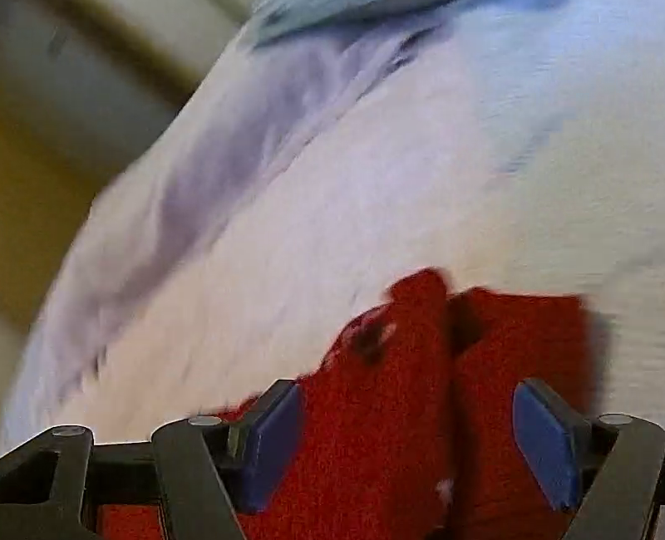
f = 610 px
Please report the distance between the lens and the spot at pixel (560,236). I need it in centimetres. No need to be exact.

Somewhere near 26 centimetres.

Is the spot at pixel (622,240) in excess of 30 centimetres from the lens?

no

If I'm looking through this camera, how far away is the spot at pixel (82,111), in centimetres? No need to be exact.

It's 265 centimetres away.

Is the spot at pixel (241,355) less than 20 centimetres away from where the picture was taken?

no

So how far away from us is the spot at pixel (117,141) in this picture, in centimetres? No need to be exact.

277 centimetres from the camera.

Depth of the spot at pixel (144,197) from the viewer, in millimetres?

It's about 821 millimetres away.

